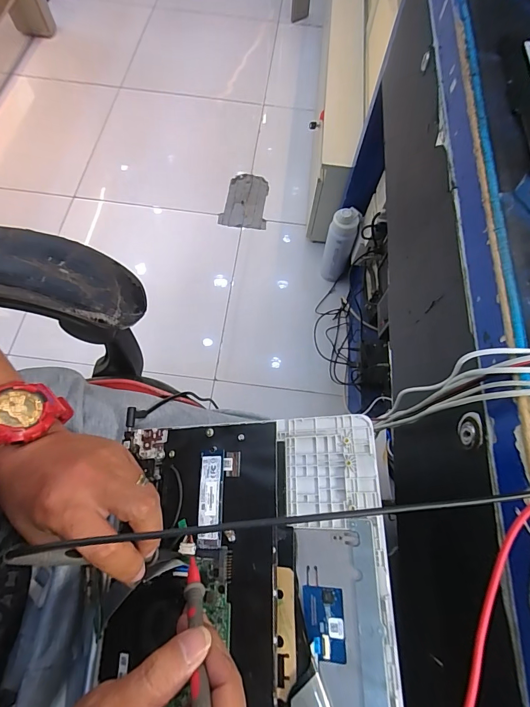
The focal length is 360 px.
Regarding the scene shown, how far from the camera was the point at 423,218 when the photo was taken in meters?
0.415

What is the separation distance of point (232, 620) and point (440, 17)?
2.218 ft

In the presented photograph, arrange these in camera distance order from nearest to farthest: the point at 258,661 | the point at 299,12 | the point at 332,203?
1. the point at 258,661
2. the point at 332,203
3. the point at 299,12

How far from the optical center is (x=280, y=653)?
24.7 centimetres

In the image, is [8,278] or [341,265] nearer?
[8,278]

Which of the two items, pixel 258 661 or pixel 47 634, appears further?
pixel 47 634

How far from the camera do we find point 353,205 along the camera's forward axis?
99.7cm

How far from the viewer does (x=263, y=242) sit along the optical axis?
1337 mm

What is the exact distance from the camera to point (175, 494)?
1.019 ft

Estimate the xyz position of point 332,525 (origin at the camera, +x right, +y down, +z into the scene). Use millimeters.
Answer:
(50, 126, 265)

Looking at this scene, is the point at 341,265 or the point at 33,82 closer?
the point at 341,265

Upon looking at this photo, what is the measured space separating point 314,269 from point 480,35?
37.98 inches

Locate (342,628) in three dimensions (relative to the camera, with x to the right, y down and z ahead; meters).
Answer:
(0.052, 0.184, 0.242)

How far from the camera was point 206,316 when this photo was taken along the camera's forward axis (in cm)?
151.4

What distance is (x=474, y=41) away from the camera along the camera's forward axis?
377 mm

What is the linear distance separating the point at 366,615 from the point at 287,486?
0.314 feet

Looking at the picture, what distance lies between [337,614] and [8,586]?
0.249m

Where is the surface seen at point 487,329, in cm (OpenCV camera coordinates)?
(16.8, -1.8, 27.2)

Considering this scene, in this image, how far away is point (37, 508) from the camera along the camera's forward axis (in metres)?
0.221

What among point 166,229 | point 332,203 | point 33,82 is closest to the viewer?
point 332,203

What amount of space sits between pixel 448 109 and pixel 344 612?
48.0cm

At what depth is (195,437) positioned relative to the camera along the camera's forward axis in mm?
327

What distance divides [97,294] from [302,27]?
95.52 inches
